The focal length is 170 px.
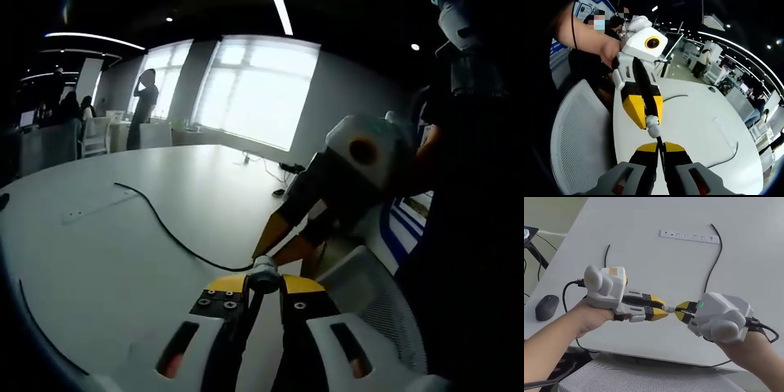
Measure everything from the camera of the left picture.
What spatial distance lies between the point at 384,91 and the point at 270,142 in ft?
6.050

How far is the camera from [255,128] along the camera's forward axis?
2391mm

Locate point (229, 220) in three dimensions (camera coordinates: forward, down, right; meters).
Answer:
(0.548, 0.072, -0.111)

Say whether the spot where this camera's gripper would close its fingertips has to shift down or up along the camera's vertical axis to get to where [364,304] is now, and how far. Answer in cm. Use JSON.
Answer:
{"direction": "down", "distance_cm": 12.9}

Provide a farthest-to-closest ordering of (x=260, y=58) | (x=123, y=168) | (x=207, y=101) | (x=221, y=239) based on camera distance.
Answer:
(x=207, y=101), (x=260, y=58), (x=123, y=168), (x=221, y=239)

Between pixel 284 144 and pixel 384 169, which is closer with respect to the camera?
pixel 384 169

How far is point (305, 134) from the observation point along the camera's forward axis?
2.109 metres

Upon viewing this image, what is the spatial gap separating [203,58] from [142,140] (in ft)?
7.196

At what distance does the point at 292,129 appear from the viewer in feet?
7.301

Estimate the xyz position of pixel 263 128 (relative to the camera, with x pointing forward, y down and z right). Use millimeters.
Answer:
(2353, -998, 0)

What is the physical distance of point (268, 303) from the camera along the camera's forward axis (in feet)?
0.969

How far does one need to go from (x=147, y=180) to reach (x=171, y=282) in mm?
513

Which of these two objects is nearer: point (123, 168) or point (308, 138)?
point (123, 168)

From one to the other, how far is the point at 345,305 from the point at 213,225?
0.402 m

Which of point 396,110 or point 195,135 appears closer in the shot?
point 396,110

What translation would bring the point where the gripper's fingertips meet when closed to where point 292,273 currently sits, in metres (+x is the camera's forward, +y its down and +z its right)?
(0.282, 0.129, 0.068)

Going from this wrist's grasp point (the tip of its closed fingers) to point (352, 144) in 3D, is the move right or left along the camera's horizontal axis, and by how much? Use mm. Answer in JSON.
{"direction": "right", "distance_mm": 75}

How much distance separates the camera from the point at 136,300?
0.639ft

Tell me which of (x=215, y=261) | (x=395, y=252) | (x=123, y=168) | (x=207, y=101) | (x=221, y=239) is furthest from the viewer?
(x=207, y=101)

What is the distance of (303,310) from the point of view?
6.9 centimetres

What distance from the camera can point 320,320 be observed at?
58 millimetres

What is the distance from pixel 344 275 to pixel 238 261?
242 mm

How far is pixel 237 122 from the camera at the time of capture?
245.1cm

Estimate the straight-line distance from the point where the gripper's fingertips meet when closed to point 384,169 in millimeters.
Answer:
131

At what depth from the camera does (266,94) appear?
220.4 centimetres

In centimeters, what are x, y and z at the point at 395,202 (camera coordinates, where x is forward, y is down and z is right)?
(162.5, 6.1, 158.4)

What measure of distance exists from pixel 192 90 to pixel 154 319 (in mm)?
3296
